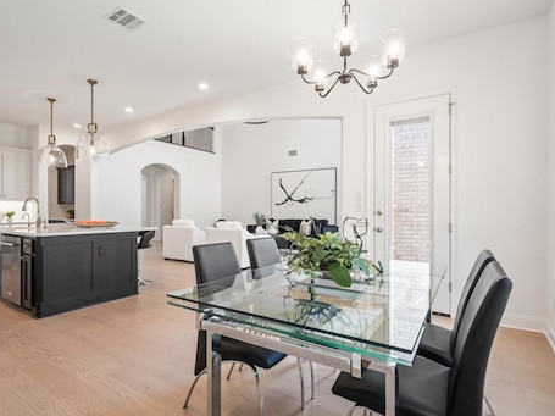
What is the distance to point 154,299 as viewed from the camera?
4180 mm

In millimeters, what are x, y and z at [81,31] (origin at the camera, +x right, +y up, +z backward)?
(-1990, 1784, -3303)

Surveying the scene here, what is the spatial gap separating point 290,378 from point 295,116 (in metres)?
3.48

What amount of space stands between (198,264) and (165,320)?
1793 mm

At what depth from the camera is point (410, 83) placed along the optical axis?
3.84 meters

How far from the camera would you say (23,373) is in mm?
2208

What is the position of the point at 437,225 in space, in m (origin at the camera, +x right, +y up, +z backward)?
(1.73, -0.19, -3.68)

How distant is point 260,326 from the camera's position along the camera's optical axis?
4.32ft

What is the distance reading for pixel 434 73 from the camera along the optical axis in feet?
12.3

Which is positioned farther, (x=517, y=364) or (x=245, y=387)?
(x=517, y=364)

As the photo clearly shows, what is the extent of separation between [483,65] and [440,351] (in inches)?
122

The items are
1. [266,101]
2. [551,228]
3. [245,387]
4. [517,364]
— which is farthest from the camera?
[266,101]

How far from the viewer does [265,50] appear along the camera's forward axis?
3.81 metres

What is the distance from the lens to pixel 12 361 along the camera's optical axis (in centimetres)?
238

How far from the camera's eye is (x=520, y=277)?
10.9 ft

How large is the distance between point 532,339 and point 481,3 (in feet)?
9.91

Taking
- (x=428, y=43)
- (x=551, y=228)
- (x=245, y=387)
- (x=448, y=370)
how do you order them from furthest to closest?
(x=428, y=43) → (x=551, y=228) → (x=245, y=387) → (x=448, y=370)

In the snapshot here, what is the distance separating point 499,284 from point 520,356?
2.26 m

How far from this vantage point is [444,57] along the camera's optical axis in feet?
12.1

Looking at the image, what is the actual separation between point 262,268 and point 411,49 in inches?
122

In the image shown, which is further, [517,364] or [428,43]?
[428,43]

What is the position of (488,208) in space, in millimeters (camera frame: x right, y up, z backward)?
(2120, -6, -3443)
